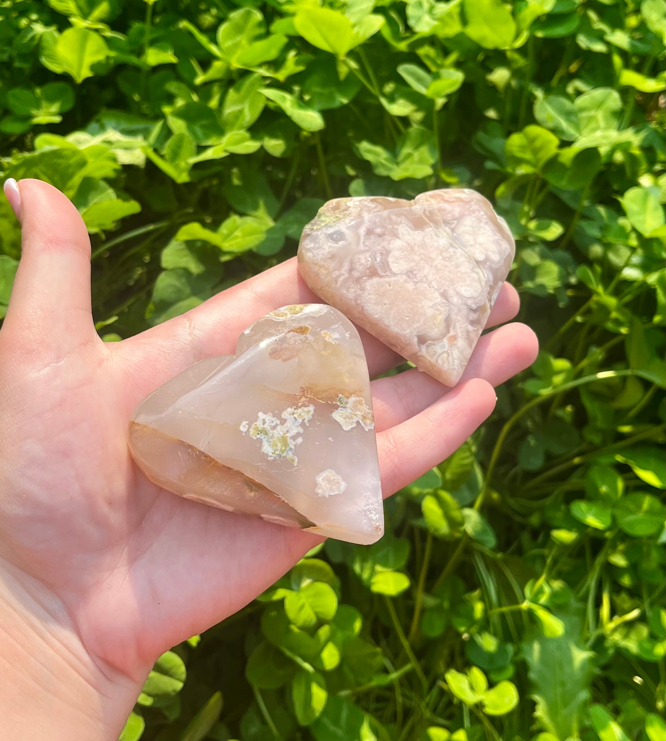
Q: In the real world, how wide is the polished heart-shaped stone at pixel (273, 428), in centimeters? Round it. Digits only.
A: 6
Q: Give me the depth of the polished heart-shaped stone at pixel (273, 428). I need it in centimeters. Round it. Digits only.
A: 27
